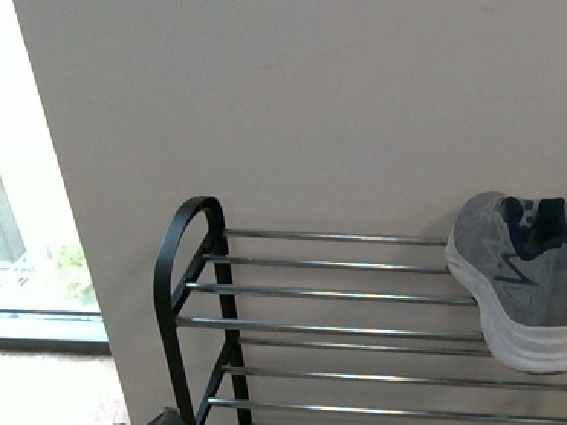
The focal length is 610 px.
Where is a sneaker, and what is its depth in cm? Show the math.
Position in the image: (523, 271)
Endpoints: (513, 368), (520, 200)
Span in pixels = sqrt((520 - 513)**2 + (368 - 200)**2) = 168 px
Physical span ~ 14.2 cm
Distance from the camera = focal length * physical span / span in pixels = 610 * 14.2 / 168 = 51.6 cm
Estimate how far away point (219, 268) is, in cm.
69.2
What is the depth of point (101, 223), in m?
0.704
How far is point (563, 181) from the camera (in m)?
0.639
